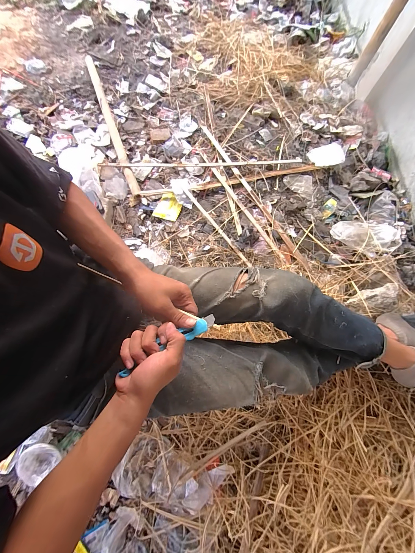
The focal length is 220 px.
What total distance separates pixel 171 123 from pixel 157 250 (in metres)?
0.68

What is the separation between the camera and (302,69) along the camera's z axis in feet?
4.06

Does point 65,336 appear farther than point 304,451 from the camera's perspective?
No

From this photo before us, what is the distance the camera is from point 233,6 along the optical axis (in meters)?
1.39

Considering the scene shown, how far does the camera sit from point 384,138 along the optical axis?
3.593 ft

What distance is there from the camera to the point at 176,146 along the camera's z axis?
1041 millimetres

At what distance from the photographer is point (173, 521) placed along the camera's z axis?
584mm

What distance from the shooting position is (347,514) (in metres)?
0.59

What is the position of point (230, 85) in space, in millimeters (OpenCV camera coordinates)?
(118, -982, 1139)

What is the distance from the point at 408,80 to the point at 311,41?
631mm

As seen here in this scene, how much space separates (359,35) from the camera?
4.274 ft

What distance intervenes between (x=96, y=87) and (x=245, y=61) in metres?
0.80

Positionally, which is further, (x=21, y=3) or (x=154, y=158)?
(x=21, y=3)

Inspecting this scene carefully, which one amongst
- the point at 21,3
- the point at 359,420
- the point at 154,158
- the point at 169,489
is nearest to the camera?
the point at 169,489

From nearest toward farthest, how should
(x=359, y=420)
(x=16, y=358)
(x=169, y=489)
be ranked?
(x=16, y=358) → (x=169, y=489) → (x=359, y=420)

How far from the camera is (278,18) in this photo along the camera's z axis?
141.4 cm

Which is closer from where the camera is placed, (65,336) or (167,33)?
(65,336)

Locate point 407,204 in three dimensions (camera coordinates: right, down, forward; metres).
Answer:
(0.856, -0.309, 0.945)

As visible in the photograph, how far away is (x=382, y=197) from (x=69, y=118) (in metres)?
1.50

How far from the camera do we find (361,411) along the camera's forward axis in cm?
65.5

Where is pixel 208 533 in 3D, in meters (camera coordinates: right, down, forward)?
(0.003, 0.659, 0.567)

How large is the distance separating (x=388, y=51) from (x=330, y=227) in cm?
94.2

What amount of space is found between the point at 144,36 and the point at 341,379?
6.173ft
